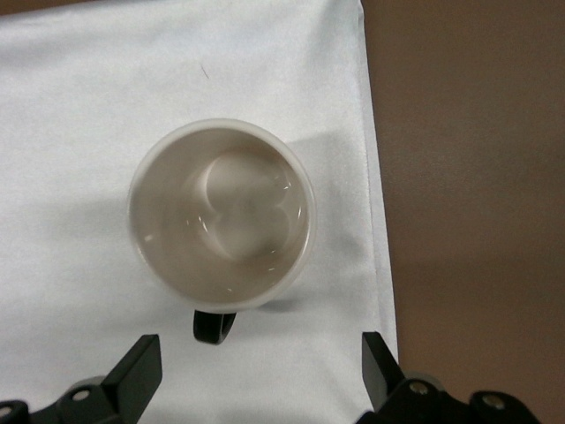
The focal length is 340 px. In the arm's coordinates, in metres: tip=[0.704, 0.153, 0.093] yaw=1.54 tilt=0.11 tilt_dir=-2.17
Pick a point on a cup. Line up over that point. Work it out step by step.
Cup: pixel (222, 207)
Spot straight below the gripper: (279, 287)
Error right in the image ~ -0.041 m
Error up in the image ~ 0.060 m
Image right, in the arm's axes = (cos(yaw), sin(yaw)) = (cos(1.54), sin(1.54)) = (0.031, 1.000)
Image up, in the arm's axes = (-sin(yaw), cos(yaw)) = (-1.000, 0.031)
Move = error right * image right + error up * image up = -0.041 * (0.031, 1.000) + 0.060 * (-1.000, 0.031) = (-0.061, -0.039) m
Target = tip + move = (0.704, 0.153) + (-0.061, -0.039) = (0.643, 0.114) m
Distance to move = sqrt((-0.061)**2 + (-0.039)**2) = 0.072 m
Lined up to begin with (within 0.02 m)? 0.072 >= 0.02, so no
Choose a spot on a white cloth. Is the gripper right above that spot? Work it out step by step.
White cloth: pixel (101, 77)
Spot straight below the gripper: (279, 287)
Error right in the image ~ -0.131 m
Error up in the image ~ 0.158 m
Image right, in the arm's axes = (cos(yaw), sin(yaw)) = (cos(1.54), sin(1.54)) = (0.031, 1.000)
Image up, in the arm's axes = (-sin(yaw), cos(yaw)) = (-1.000, 0.031)
Move = error right * image right + error up * image up = -0.131 * (0.031, 1.000) + 0.158 * (-1.000, 0.031) = (-0.162, -0.126) m
Target = tip + move = (0.704, 0.153) + (-0.162, -0.126) = (0.542, 0.027) m
Distance to move = sqrt((-0.162)**2 + (-0.126)**2) = 0.205 m
Lined up (within 0.02 m)? 0.205 >= 0.02, so no
